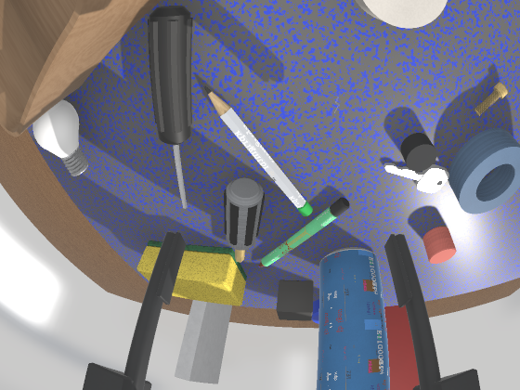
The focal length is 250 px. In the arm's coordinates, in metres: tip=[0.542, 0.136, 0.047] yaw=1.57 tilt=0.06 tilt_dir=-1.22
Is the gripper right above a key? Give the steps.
Key: at (423, 178)
Spot straight below the gripper: (290, 171)
Error right in the picture ≈ 0.083 m
Error up in the picture ≈ 0.002 m
Picture right, in the arm's axes = (cos(yaw), sin(yaw)) = (cos(1.57), sin(1.57)) = (0.001, 1.000)
Picture up, in the arm's axes = (-sin(yaw), cos(yaw)) = (-1.000, 0.001)
Move = error right · picture right + error up · picture up = 0.083 · (0.001, 1.000) + 0.002 · (-1.000, 0.001) = (-0.002, 0.083) m
Target = tip + move = (0.542, 0.136) + (-0.002, 0.083) = (0.540, 0.219) m
Length of the move = √((-0.002)² + 0.083²) = 0.083 m
Lined up (within 0.02 m)? 0.083 ≥ 0.02, so no
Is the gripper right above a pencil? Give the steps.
Pencil: at (259, 152)
Spot straight below the gripper: (290, 171)
Error right in the picture ≈ -0.017 m
Error up in the picture ≈ 0.019 m
Picture right, in the arm's axes = (cos(yaw), sin(yaw)) = (cos(1.57), sin(1.57)) = (0.001, 1.000)
Picture up, in the arm's axes = (-sin(yaw), cos(yaw)) = (-1.000, 0.001)
Move = error right · picture right + error up · picture up = -0.017 · (0.001, 1.000) + 0.019 · (-1.000, 0.001) = (-0.019, -0.017) m
Target = tip + move = (0.542, 0.136) + (-0.019, -0.017) = (0.523, 0.119) m
Length of the move = √((-0.019)² + (-0.017)²) = 0.025 m
Lined up (within 0.02 m)? 0.025 ≥ 0.02, so no
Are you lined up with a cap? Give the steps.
Cap: at (418, 151)
Spot straight below the gripper: (290, 171)
Error right in the picture ≈ 0.066 m
Error up in the picture ≈ 0.028 m
Picture right, in the arm's axes = (cos(yaw), sin(yaw)) = (cos(1.57), sin(1.57)) = (0.001, 1.000)
Picture up, in the arm's axes = (-sin(yaw), cos(yaw)) = (-1.000, 0.001)
Move = error right · picture right + error up · picture up = 0.066 · (0.001, 1.000) + 0.028 · (-1.000, 0.001) = (-0.028, 0.066) m
Target = tip + move = (0.542, 0.136) + (-0.028, 0.066) = (0.514, 0.202) m
Length of the move = √((-0.028)² + 0.066²) = 0.072 m
Lined up (within 0.02 m)? 0.072 ≥ 0.02, so no
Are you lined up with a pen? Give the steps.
Pen: at (306, 231)
Spot straight below the gripper: (290, 171)
Error right in the picture ≈ 0.013 m
Error up in the picture ≈ -0.049 m
Picture right, in the arm's axes = (cos(yaw), sin(yaw)) = (cos(1.57), sin(1.57)) = (0.001, 1.000)
Picture up, in the arm's axes = (-sin(yaw), cos(yaw)) = (-1.000, 0.001)
Move = error right · picture right + error up · picture up = 0.013 · (0.001, 1.000) + (-0.049) · (-1.000, 0.001) = (0.049, 0.013) m
Target = tip + move = (0.542, 0.136) + (0.049, 0.013) = (0.591, 0.149) m
Length of the move = √(0.049² + 0.013²) = 0.051 m
Lined up (within 0.02 m)? 0.051 ≥ 0.02, so no
